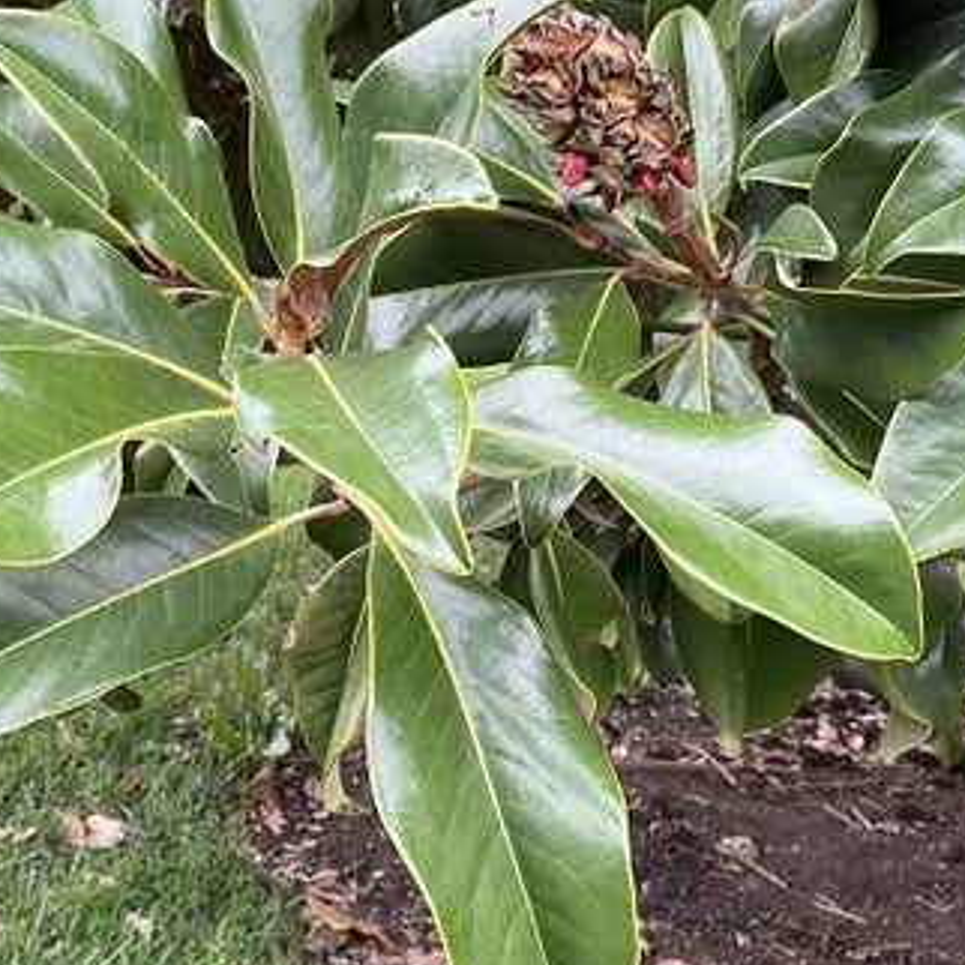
- the seed cone aperture needed: 1.9 in.
- approx. length of the seed cone: 3.2 in.
